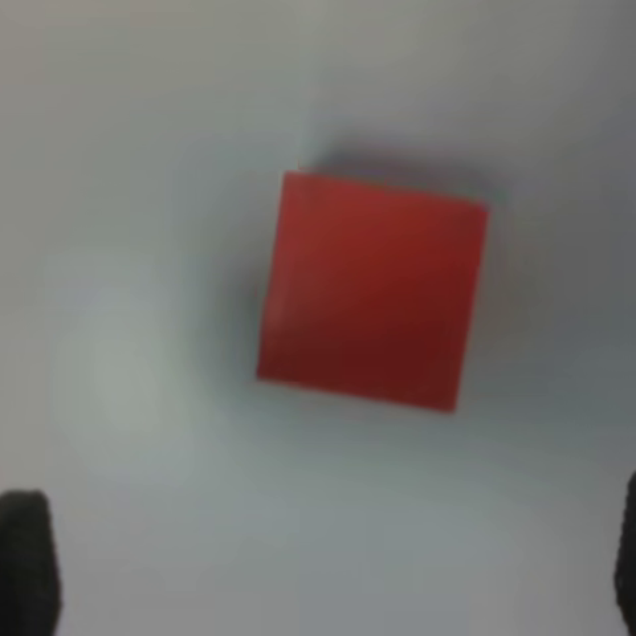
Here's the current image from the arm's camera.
Input: 5 centimetres: is the red cube wider than that?
Output: No
Input: Need depth of the red cube from the camera.
Output: 15.2 centimetres
